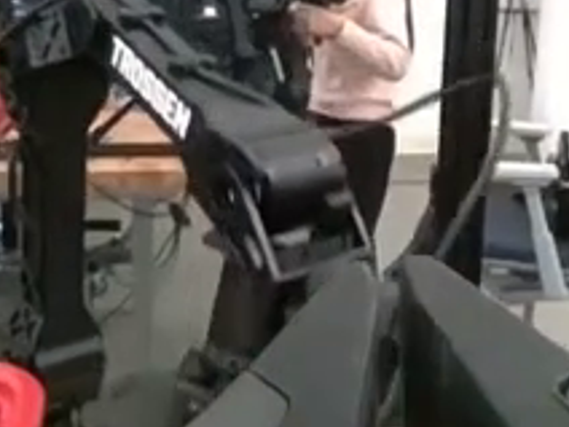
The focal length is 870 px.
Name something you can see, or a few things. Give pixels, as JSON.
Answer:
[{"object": "person", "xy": [360, 36]}]

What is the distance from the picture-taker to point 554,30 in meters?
4.850

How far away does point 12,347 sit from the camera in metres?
0.728

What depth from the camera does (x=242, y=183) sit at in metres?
0.480

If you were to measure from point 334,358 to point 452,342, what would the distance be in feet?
0.038

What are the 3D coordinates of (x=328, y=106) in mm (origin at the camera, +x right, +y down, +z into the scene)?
(132, -319, 2547)

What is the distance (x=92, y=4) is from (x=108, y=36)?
31mm

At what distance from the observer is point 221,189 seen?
495 mm

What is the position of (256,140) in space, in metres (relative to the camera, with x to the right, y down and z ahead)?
(-0.016, -0.042, 0.497)

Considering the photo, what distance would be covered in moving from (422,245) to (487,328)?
698mm

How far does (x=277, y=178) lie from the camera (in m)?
0.474

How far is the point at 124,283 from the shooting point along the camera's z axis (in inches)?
124.78

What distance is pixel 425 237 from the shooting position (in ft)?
2.543

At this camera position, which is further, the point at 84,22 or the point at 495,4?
the point at 495,4

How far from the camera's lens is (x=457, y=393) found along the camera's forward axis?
0.079 metres

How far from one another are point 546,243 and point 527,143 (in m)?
0.414
